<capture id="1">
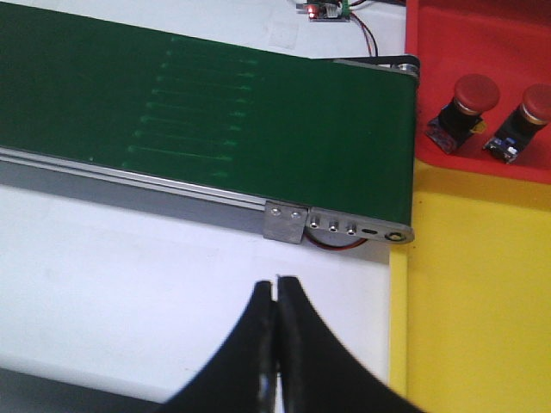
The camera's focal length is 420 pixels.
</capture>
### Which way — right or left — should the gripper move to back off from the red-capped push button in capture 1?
left

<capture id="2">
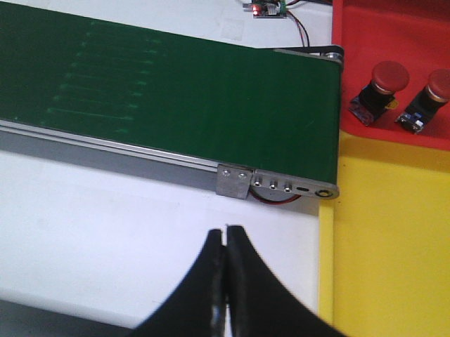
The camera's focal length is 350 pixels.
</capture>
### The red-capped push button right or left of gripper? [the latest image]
right

